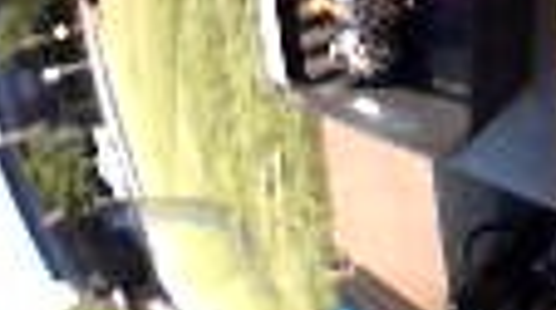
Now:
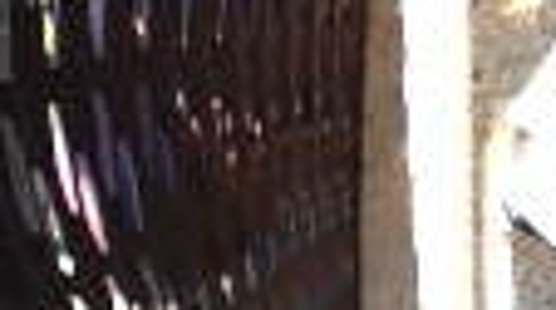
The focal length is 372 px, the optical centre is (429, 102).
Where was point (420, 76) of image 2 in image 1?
out of view
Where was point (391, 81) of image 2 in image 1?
out of view
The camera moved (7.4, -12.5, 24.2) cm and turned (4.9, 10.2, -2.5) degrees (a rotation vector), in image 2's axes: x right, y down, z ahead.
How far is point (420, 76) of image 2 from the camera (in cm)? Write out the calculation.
Match in image 1: out of view, so can't triangulate
Depth ≈ 12.3 cm
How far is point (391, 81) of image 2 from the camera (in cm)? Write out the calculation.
Match in image 1: out of view, so can't triangulate
Depth ≈ 12.9 cm
